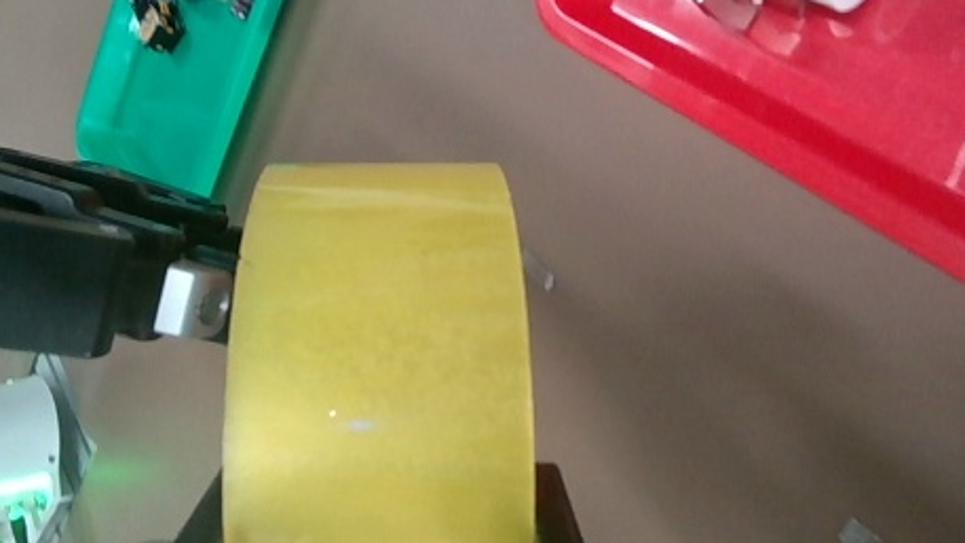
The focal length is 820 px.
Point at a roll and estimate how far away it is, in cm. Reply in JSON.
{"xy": [376, 385], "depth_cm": 12.6}
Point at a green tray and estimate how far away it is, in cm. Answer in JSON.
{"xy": [161, 113], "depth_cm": 78.3}
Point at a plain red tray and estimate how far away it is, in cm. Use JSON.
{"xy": [894, 106], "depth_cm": 33.6}
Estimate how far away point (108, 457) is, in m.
0.815
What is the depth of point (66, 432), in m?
0.885
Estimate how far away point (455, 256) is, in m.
0.136
